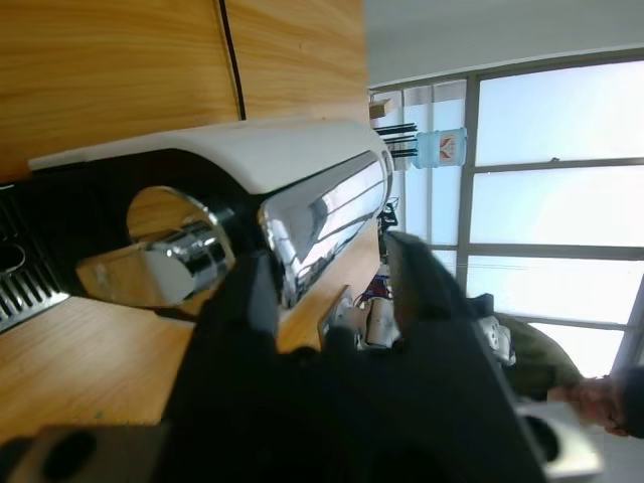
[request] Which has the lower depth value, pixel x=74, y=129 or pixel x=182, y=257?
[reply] pixel x=182, y=257
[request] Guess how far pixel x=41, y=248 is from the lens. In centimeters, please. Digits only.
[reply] 19.5
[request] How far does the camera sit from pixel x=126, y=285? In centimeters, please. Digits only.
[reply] 11.9
